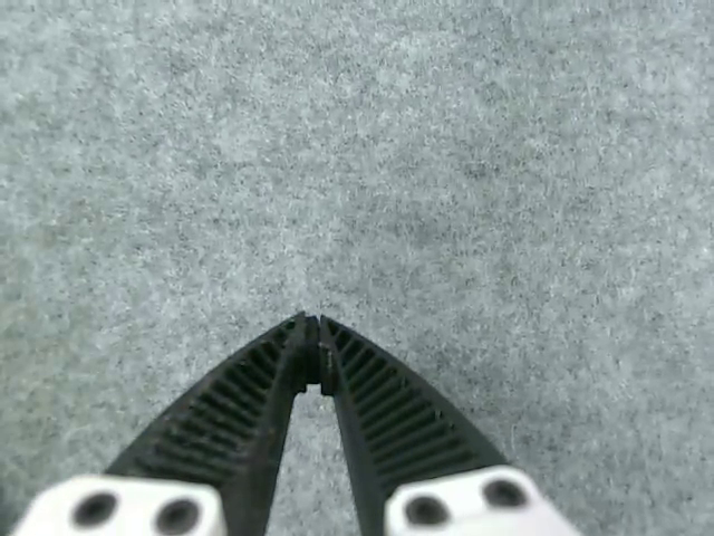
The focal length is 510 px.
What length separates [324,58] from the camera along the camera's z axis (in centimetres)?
18.1

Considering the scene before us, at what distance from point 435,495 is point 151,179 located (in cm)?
13.6

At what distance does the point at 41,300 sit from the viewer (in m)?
0.160

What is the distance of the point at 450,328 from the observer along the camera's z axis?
176 millimetres

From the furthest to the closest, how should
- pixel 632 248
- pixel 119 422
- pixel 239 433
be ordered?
pixel 632 248, pixel 119 422, pixel 239 433

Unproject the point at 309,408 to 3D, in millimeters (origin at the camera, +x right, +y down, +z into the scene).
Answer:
(-14, 48, 166)

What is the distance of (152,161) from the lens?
0.169 metres

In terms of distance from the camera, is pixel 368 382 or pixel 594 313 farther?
pixel 594 313

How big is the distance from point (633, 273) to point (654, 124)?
0.058m

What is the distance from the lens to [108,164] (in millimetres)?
167

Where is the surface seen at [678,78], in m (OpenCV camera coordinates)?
(0.127, -0.071, 0.196)

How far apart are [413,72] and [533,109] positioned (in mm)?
47

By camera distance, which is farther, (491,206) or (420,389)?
(491,206)

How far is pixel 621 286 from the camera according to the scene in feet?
0.606

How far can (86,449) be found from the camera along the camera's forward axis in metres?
0.156

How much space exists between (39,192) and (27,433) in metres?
0.075

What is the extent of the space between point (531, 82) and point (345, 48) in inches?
2.77

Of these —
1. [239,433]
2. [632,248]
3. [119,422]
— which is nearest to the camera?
[239,433]

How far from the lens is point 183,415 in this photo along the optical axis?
93mm

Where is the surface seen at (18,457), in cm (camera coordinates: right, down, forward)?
(-10.1, 5.9, 15.4)

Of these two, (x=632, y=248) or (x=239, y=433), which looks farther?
(x=632, y=248)

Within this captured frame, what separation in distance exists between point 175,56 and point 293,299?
0.303ft

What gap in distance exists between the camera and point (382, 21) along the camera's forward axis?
0.185 meters
